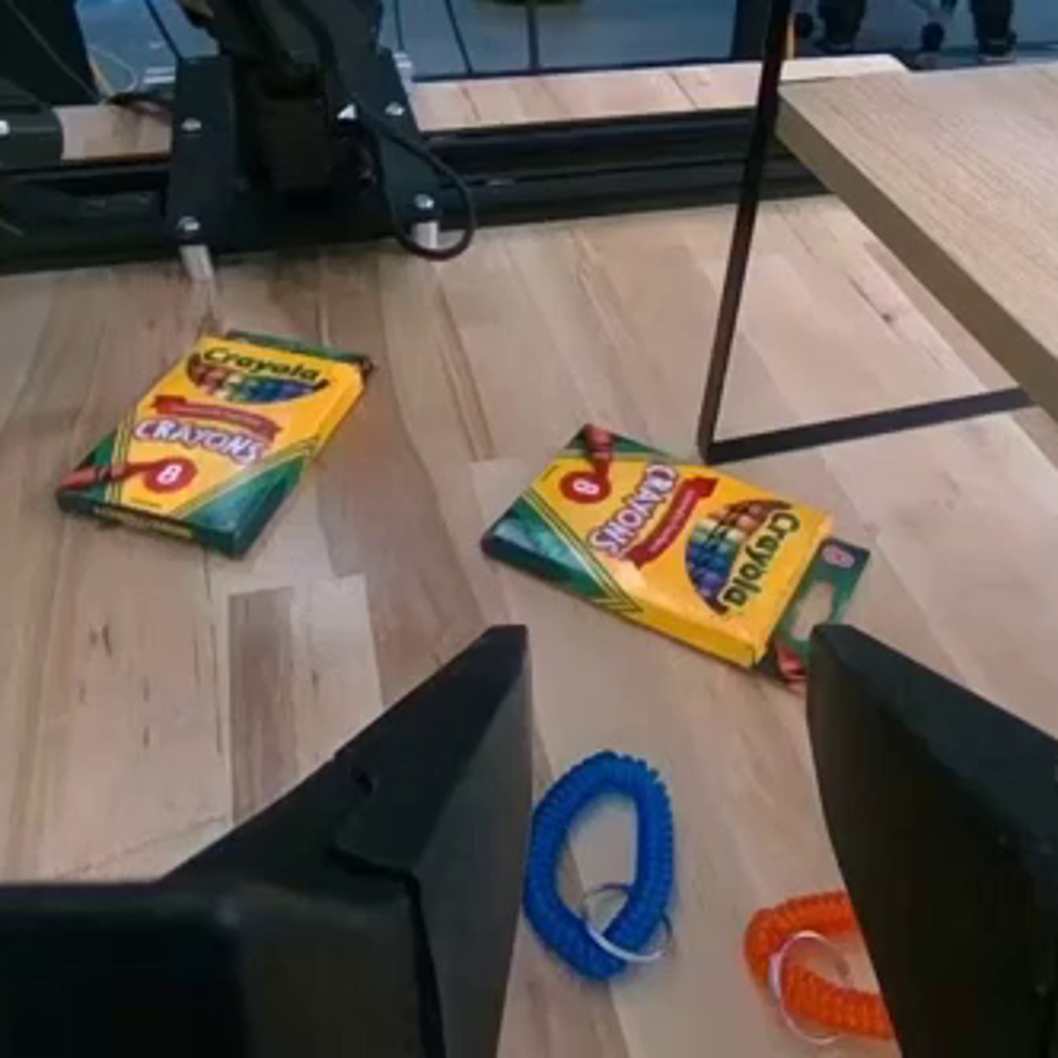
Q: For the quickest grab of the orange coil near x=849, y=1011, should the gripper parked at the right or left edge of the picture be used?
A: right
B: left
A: A: right
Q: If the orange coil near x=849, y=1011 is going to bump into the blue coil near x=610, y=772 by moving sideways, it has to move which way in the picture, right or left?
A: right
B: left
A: B: left
